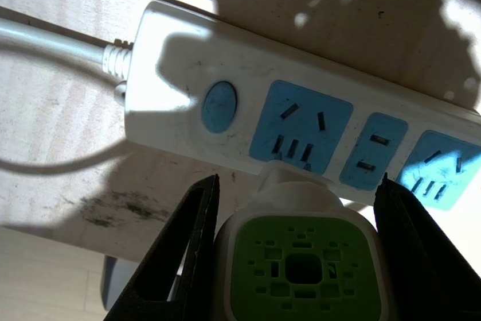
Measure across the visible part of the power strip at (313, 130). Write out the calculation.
Real size ≈ 15.3 cm
Edges: (131, 64), (466, 185)
Size in the image = √((466 - 131)² + (185 - 64)²) = 356 px
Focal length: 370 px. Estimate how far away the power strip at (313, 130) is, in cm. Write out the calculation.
Distance from the camera = focal length · real size / size in the image = 370 · 15.3 / 356 = 15.9 cm
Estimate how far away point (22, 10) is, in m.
0.156
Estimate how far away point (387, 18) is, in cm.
16.8
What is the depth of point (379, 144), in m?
0.155
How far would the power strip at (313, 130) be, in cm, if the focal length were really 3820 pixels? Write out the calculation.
Distance from the camera = focal length · real size / size in the image = 3820 · 15.3 / 356 = 164.2 cm
